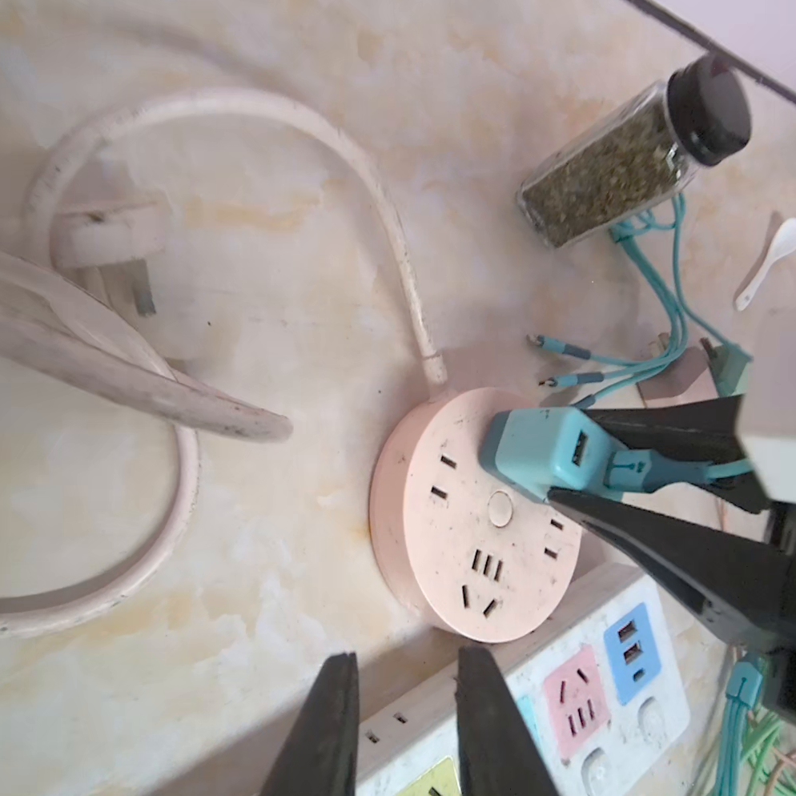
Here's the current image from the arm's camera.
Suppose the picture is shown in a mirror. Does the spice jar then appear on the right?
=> no
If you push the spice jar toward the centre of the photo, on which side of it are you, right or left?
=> right
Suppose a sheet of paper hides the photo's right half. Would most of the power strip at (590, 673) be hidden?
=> yes
